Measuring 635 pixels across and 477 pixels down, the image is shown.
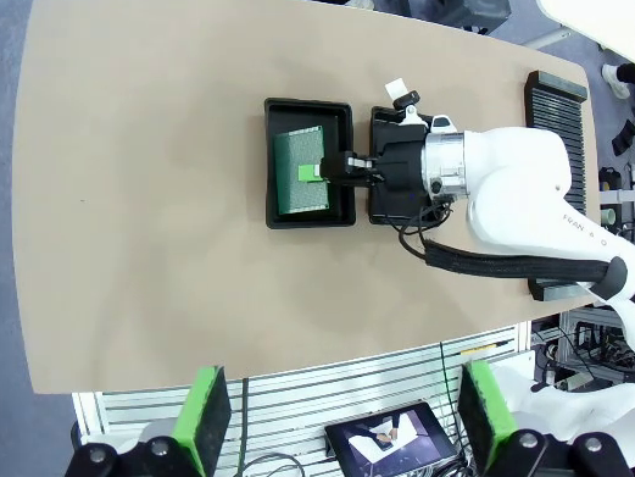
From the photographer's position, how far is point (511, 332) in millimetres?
1000

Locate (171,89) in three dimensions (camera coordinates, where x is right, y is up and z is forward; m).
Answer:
(-0.214, 0.215, 0.590)

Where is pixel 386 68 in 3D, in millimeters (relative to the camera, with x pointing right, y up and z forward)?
(117, 292, 712)

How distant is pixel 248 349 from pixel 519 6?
228.7 centimetres

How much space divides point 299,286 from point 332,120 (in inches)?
10.40

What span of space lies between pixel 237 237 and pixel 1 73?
1.243 m

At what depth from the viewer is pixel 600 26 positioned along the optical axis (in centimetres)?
95.9

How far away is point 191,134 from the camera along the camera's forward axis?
1.982 feet

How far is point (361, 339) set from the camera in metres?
0.707

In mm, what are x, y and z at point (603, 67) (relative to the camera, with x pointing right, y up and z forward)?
(1858, 1128, 2283)

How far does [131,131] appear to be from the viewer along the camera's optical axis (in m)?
0.573

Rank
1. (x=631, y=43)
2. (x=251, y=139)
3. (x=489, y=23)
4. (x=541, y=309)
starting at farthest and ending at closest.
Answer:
(x=489, y=23) > (x=631, y=43) > (x=541, y=309) > (x=251, y=139)

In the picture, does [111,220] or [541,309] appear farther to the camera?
[541,309]

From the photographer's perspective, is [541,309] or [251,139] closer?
[251,139]

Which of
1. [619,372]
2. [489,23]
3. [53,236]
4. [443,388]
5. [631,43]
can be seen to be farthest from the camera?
[619,372]

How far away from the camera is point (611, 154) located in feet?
7.612

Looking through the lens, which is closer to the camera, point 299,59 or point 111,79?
point 111,79

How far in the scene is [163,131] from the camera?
0.589m

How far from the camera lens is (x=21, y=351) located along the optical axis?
1.227 metres

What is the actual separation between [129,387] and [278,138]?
431 mm

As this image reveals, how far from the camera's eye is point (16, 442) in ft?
3.962

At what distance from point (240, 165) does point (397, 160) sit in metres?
0.234

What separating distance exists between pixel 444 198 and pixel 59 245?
52.7 cm
